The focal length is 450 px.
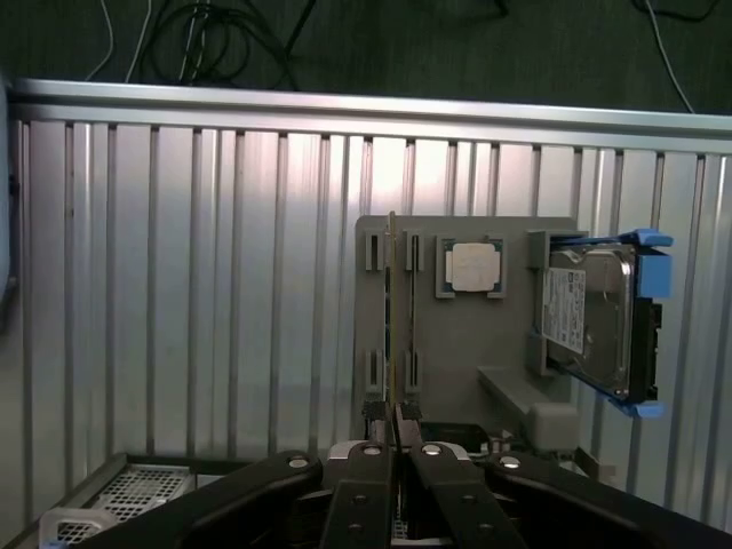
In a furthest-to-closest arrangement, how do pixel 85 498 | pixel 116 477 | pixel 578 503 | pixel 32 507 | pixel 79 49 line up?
1. pixel 79 49
2. pixel 32 507
3. pixel 116 477
4. pixel 85 498
5. pixel 578 503

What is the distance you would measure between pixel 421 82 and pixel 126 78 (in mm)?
815

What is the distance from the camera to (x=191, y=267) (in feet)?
1.399

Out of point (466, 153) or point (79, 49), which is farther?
point (79, 49)

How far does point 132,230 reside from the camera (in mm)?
423

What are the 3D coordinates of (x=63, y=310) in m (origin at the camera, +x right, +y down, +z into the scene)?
(-0.287, 0.029, 0.425)

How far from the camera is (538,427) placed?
0.959 feet

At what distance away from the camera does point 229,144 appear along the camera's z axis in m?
0.420

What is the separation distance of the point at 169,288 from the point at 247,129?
167 millimetres

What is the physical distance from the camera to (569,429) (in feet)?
0.955

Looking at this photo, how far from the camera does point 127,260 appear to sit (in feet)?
1.390

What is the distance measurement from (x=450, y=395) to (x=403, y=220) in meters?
0.170

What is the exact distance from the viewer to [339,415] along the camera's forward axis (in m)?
0.433

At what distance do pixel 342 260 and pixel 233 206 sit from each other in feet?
0.375

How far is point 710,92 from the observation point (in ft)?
4.161

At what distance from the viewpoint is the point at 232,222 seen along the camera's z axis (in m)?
0.424

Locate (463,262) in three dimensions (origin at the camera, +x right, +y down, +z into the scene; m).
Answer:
(0.089, -0.016, 0.407)

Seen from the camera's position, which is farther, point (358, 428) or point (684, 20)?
point (684, 20)

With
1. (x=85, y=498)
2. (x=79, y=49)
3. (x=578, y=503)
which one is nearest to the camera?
(x=578, y=503)

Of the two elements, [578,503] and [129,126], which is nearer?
[578,503]

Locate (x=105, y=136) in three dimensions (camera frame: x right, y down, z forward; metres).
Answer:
(-0.242, -0.134, 0.417)

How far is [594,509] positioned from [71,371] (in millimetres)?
476

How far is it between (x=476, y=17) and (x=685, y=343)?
3.704ft
